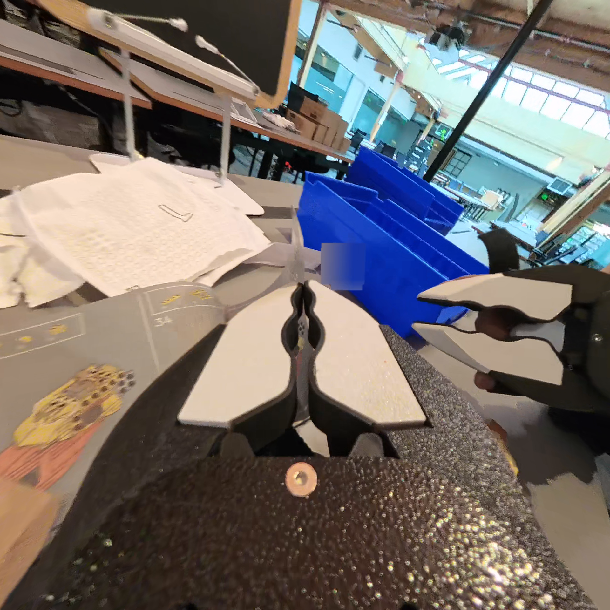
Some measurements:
Question: How far away does point (x=191, y=195) sit from the point where this was shot? (Unit: inches) No need to be exact.
Answer: 12 inches.

Question: Depth reading at point (x=539, y=384)? (Unit: inches) No need to be exact.
Answer: I'd say 7 inches.

Question: From where this photo was taken, how far away is point (x=532, y=429)? (Unit: inches) No need to be exact.
Answer: Around 12 inches.

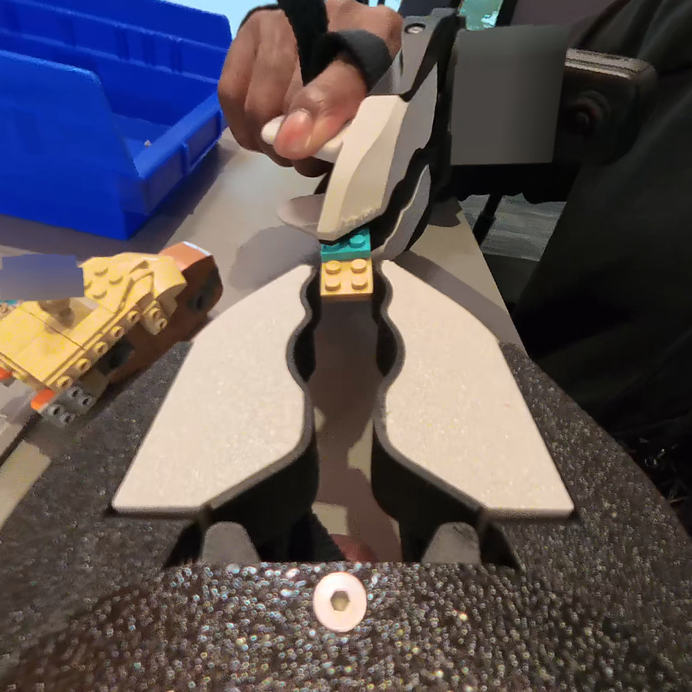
Question: How far away does point (x=161, y=173) sit from the point where this was shot? (Unit: inches) No need to be exact.
Answer: 10 inches.

Question: Depth reading at point (x=225, y=304)? (Unit: inches) No need to be exact.
Answer: I'd say 10 inches.

Question: From where this photo was taken, how far away is point (x=636, y=66)? (Unit: inches) No need to be exact.
Answer: Around 7 inches.

